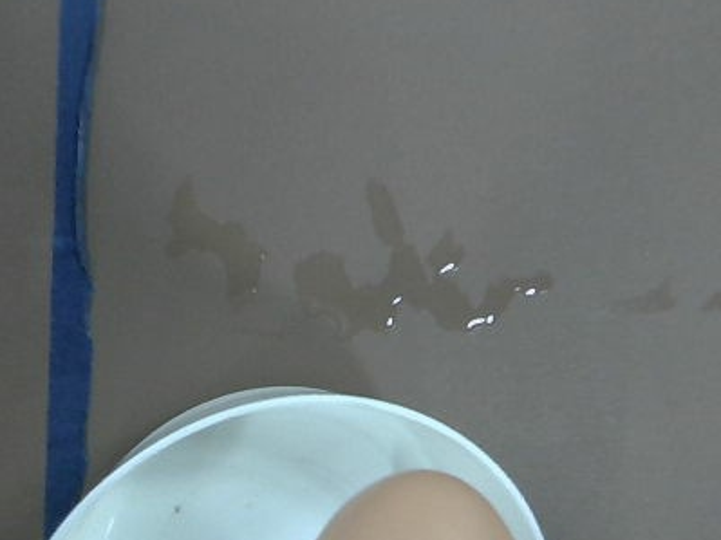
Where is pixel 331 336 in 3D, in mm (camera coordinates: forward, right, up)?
(230, -8, -18)

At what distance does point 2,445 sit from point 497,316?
0.14 m

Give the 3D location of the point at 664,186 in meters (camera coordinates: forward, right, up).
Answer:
(0.241, 0.087, 0.024)

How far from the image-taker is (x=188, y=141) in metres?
0.21

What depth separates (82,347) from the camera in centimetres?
21.3

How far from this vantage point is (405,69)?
221mm

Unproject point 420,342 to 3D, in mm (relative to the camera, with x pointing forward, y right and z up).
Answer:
(234, 16, -20)

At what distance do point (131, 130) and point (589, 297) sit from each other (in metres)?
0.13

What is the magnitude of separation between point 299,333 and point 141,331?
4.1 centimetres

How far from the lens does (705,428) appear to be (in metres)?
0.25

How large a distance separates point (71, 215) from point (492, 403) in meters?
0.12

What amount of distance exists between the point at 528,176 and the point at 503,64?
1.24 inches

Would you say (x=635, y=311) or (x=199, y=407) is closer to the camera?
(x=199, y=407)

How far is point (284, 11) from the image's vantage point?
0.21m

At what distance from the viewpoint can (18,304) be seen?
0.679 ft

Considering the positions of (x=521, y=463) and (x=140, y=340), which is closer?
(x=140, y=340)

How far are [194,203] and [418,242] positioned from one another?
6.1 centimetres

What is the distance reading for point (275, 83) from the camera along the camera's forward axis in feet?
0.70

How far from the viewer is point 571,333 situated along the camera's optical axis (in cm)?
24.1

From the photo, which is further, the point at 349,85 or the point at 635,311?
the point at 635,311

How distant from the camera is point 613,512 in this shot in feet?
0.82
